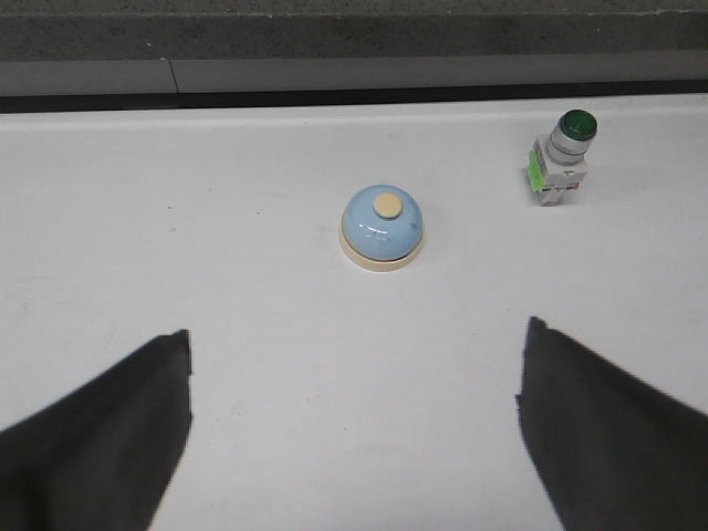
(1) camera to point (272, 183) distance pls
I need it in cm.
Solution: 42.8 cm.
(2) Looking at this photo, what's the depth of point (107, 153) in cm?
Solution: 42.9 cm.
(3) Tell me the distance from the viewpoint to point (292, 387). I need it in cm.
Solution: 35.1 cm.
(4) Give the depth of point (110, 214) relative to the camera. I need it in cm.
Solution: 40.3 cm.
(5) Compute the norm of the vector from point (655, 403) to point (47, 399). I need it in cm.
Solution: 35.5 cm.
